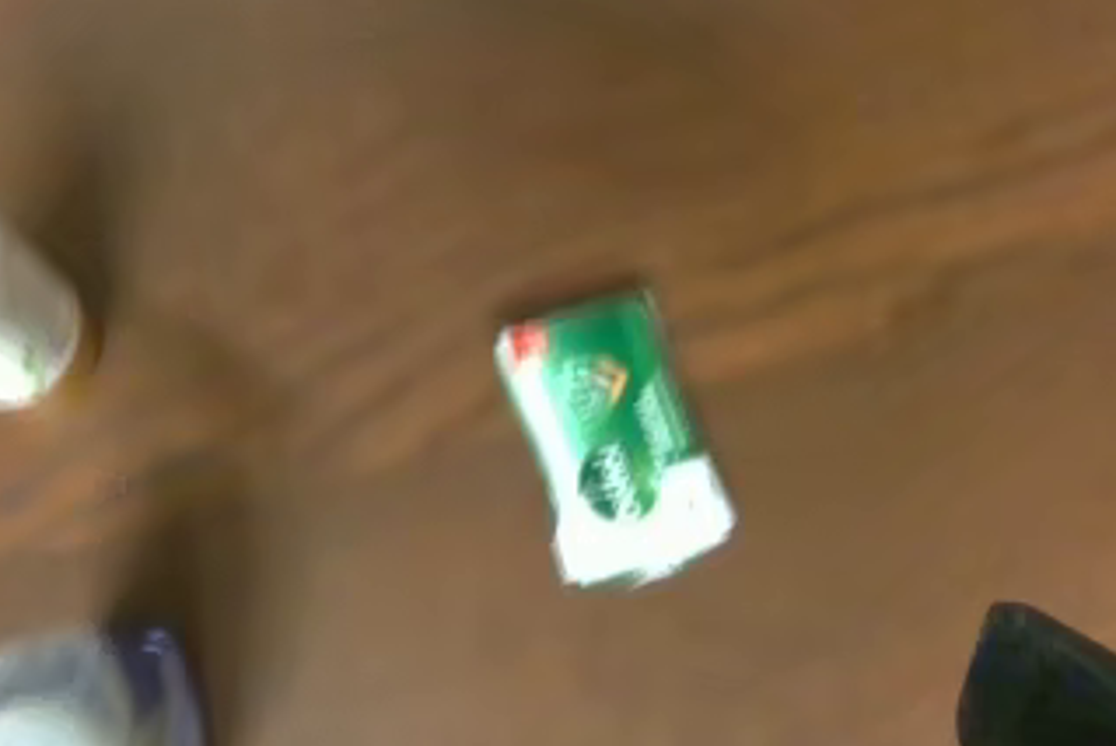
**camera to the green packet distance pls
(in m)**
0.373 metres.

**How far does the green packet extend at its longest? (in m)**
0.095 metres.

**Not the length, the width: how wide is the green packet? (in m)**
0.053 metres.

